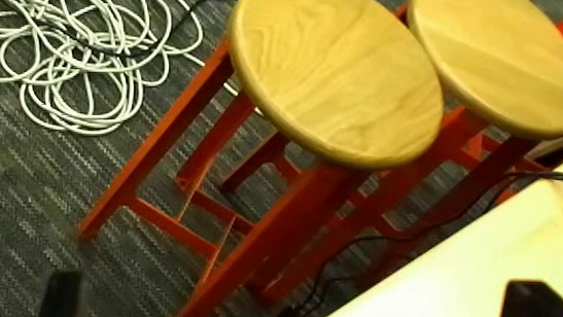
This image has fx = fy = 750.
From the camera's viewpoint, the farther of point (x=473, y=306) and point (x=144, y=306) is point (x=144, y=306).
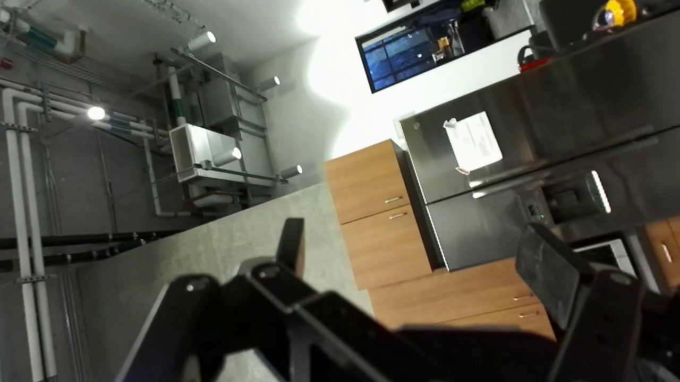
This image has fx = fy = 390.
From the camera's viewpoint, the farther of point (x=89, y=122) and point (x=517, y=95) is point (x=89, y=122).
